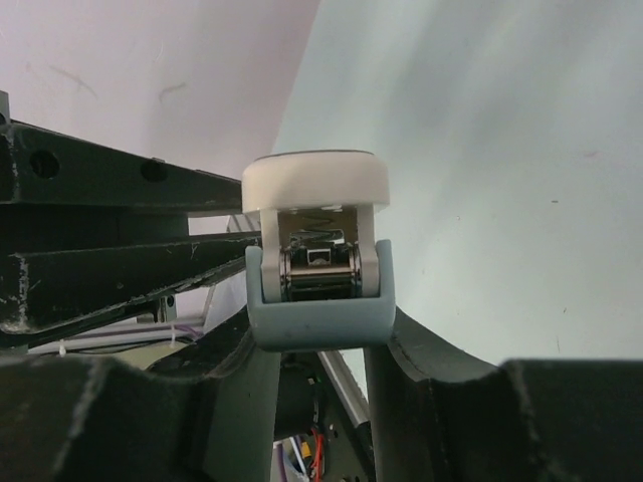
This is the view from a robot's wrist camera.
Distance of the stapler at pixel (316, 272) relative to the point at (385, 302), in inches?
0.7 in
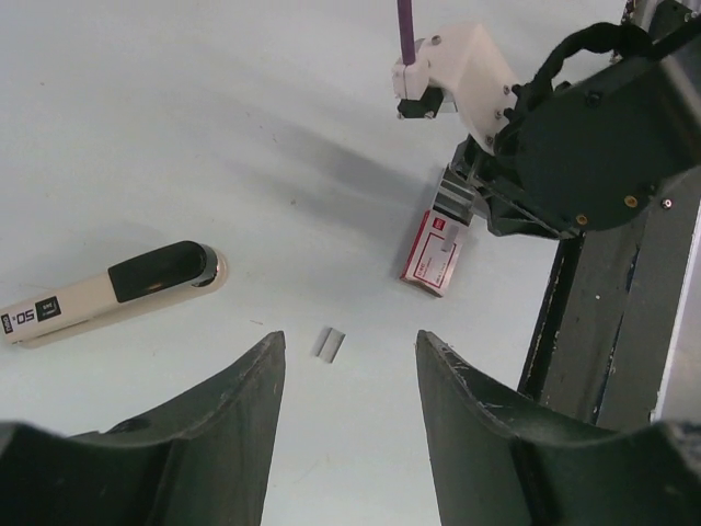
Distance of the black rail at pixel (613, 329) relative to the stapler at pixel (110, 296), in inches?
16.9 in
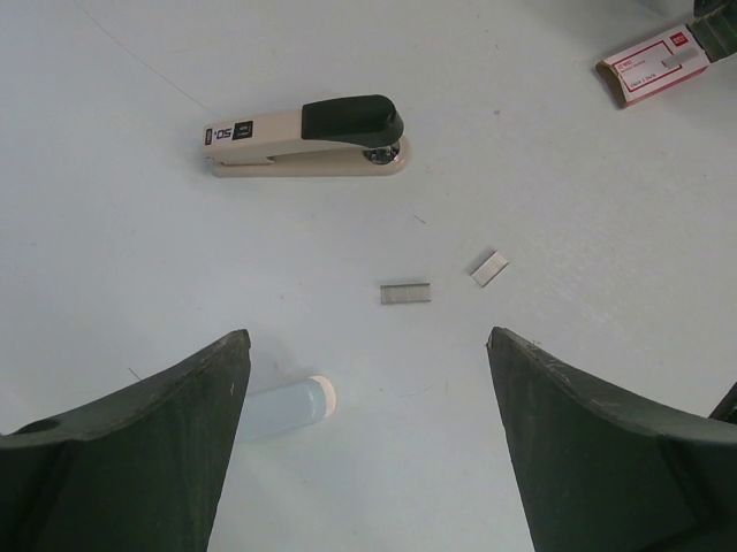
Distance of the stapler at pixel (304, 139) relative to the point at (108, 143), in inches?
7.3 in
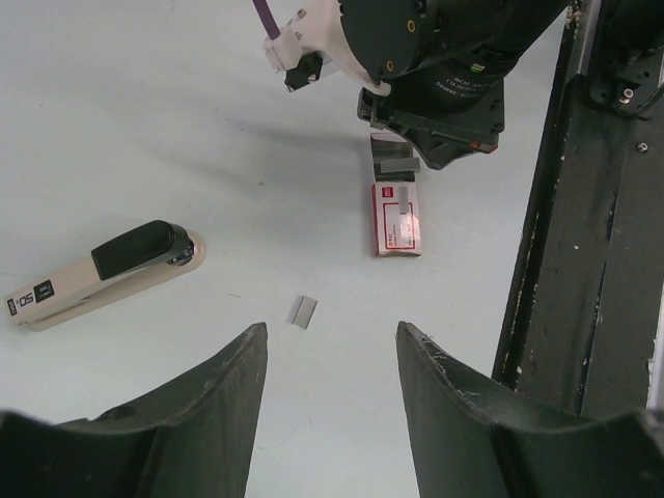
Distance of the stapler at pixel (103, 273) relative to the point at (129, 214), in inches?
2.9 in
